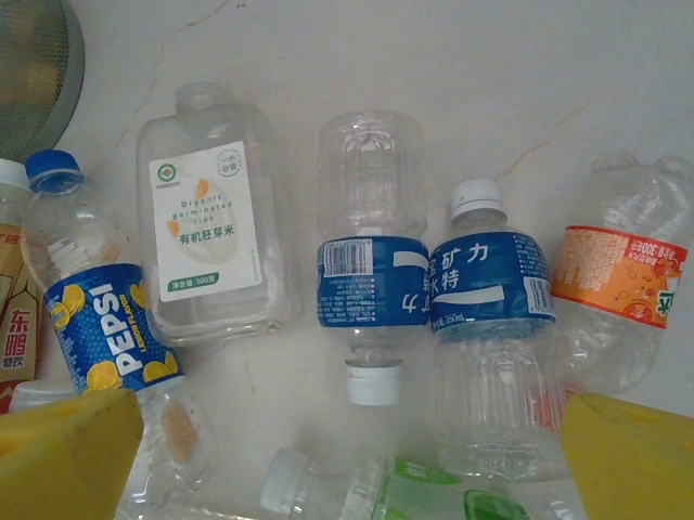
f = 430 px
Need depth of the square white-labelled bottle @ <206, 217> from the camera. I need it in centimeters. 24.5
Which of pixel <510, 133> and pixel <166, 464> is at the front, depth-wise? pixel <166, 464>
Tell me the distance from the viewpoint to the Pepsi bottle @ <103, 325>. I need it in centimeters. 23.7
Tell me how far it is between pixel <193, 442> and the Pepsi bottle @ <103, 325>. I need it in centimeters. 8.5
camera to pixel <193, 442> distance pls
I need it in centimeters. 24.7
What is the depth value of pixel <330, 26>? I need it in centimeters. 31.2
Length of the straight line joining pixel <86, 379> and the square white-labelled bottle @ <206, 217>? I need it in centimeters. 11.0
Does pixel <86, 379> sit beyond the 40 cm mark from the camera? Return a boolean. False
